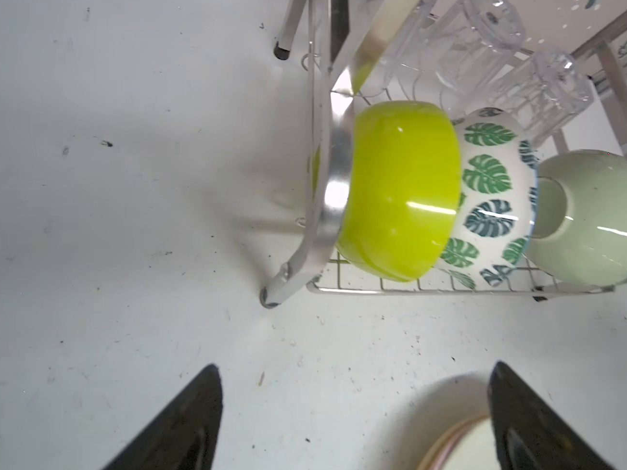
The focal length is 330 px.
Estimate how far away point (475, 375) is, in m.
0.304
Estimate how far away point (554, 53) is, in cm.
29.3
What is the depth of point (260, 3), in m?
0.350
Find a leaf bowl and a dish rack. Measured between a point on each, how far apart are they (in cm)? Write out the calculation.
Leaf bowl: pixel (495, 220), depth ≈ 18.5 cm
Dish rack: pixel (347, 44), depth ≈ 13.7 cm
Offset in the image plane ≈ 11.1 cm
Depth offset = 18.5 - 13.7 = 4.8 cm
Straight-line distance = sqrt(offset in the image plane^2 + depth offset^2) = sqrt(11.1^2 + 4.8^2) = 12.1 cm
